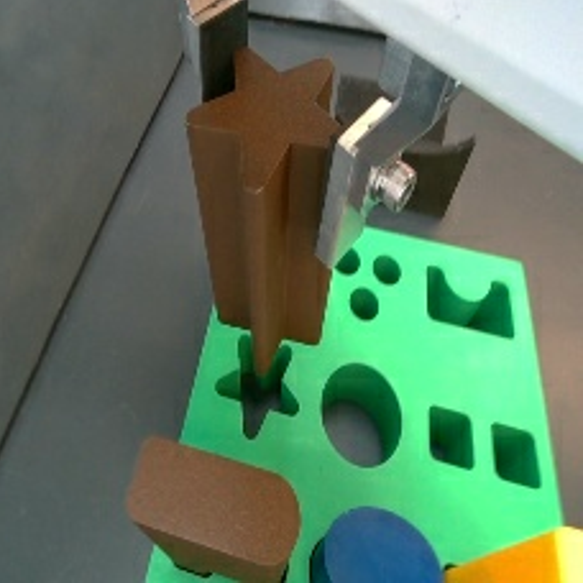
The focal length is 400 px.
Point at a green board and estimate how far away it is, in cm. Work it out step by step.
Pixel: (433, 343)
Opposite edges: (181, 433), (537, 378)
Span in the image = √((537 - 181)² + (433 - 378)²) = 360 px
Actual span ≈ 24.1 cm
Distance from the camera = focal length · actual span / span in the image = 400 · 24.1 / 360 = 26.8 cm
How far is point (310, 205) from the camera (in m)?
0.132
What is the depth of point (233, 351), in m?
0.281
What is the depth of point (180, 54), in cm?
51.2
